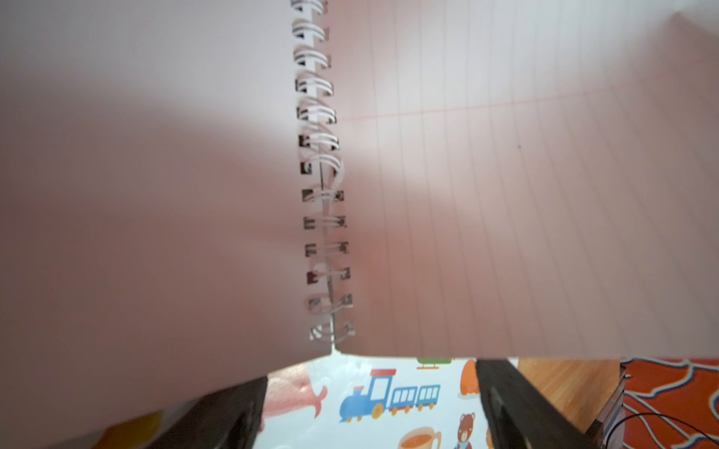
Could you figure out which of the surface at (73, 21) and the surface at (423, 397) is farther away?
Farther: the surface at (423, 397)
distance from camera to the surface at (254, 381)?
The depth is 9 cm.
Based on this photo, what's the distance between the surface at (273, 360) and the surface at (423, 397)?
About 11 cm, straight-line.
quick q: the surface at (159, 429) under 4 cm from the cam? (yes/no)
no
